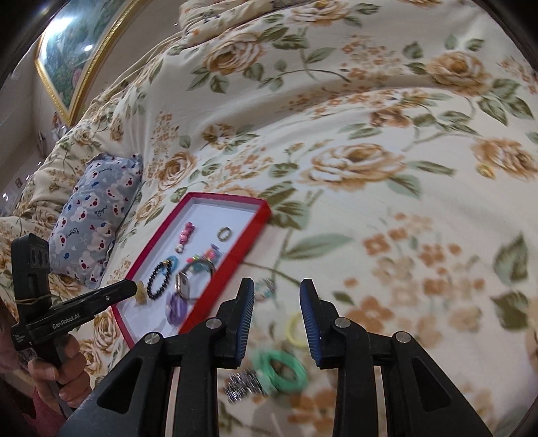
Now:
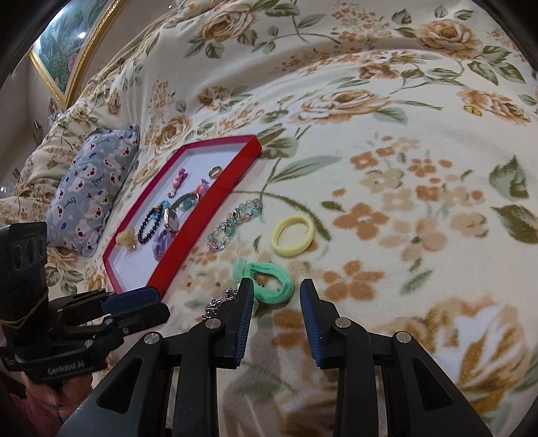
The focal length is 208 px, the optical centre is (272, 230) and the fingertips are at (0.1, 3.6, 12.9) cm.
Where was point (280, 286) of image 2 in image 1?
[295, 376]
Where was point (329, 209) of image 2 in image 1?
[340, 301]
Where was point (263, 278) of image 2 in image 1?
[279, 365]
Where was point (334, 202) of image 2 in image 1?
[345, 293]
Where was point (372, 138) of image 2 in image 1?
[386, 216]
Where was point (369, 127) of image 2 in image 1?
[383, 200]
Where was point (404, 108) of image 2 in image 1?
[419, 176]
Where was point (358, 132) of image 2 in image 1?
[372, 207]
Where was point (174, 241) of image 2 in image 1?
[188, 313]
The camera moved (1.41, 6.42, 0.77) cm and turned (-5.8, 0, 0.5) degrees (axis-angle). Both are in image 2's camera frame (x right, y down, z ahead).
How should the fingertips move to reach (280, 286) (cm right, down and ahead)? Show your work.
Same point in image 1: (295, 376)
Lens distortion: too large to triangulate
Estimated depth ≈ 14.3 cm
Right of the camera ≈ 0.5 cm
Down from the camera ≈ 4.0 cm
From the fingertips = (right, down, depth) - fingertips = (0.5, 4.0, 14.3) - (0.1, 3.6, 12.9) = (0.4, 0.4, 1.4) cm
Would the fingertips close on that exact spot? maybe
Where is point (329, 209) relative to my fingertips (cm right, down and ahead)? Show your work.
Same point in image 1: (340, 301)
Lens distortion: too large to triangulate
Estimated depth ≈ 17.2 cm
Right of the camera = (x - centre x) × depth / focal length = (329 - 272) × 17.2 / 208 = 4.7 cm
Down from the camera = (y - centre y) × depth / focal length = (209 - 230) × 17.2 / 208 = -1.7 cm
From the fingertips = (right, down, depth) - fingertips = (4.7, -1.7, 17.2) - (0.1, 3.6, 12.9) = (4.6, -5.3, 4.3) cm
Would the fingertips close on that exact spot? no
